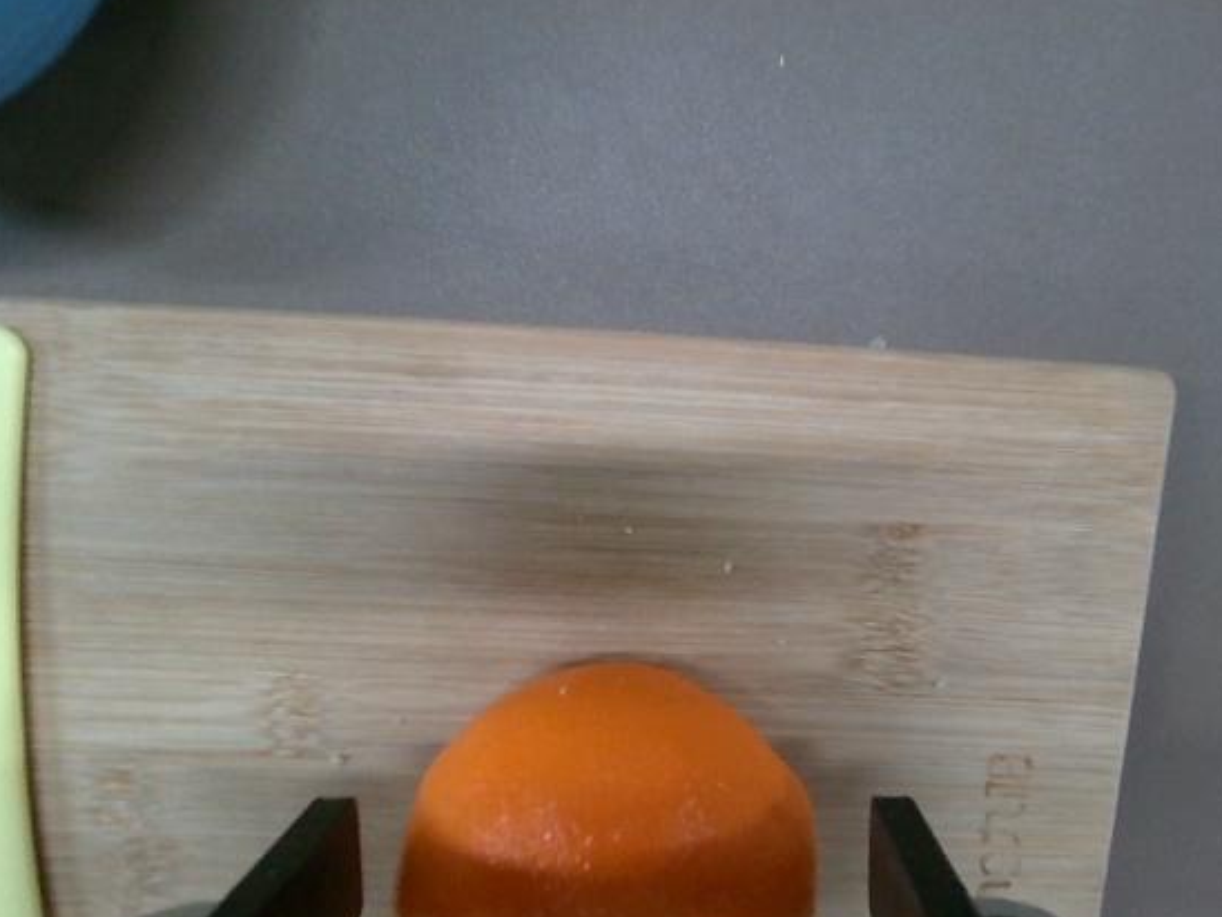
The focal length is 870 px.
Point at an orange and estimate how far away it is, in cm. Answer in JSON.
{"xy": [612, 848], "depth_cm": 13.1}
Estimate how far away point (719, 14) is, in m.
0.176
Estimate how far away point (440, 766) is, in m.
0.152
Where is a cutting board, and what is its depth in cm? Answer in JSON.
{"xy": [315, 534], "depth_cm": 17.3}
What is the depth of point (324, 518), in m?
0.172
